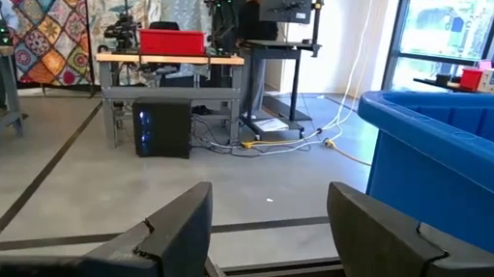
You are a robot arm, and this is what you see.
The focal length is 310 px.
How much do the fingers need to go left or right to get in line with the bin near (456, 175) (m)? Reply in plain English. The horizontal offset in the image from the tool tip to the bin near (456, 175) is 0.11 m right.
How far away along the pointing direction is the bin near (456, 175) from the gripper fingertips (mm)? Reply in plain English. The forward offset of the bin near (456, 175) from the gripper's fingertips along the gripper's axis is 61 mm.
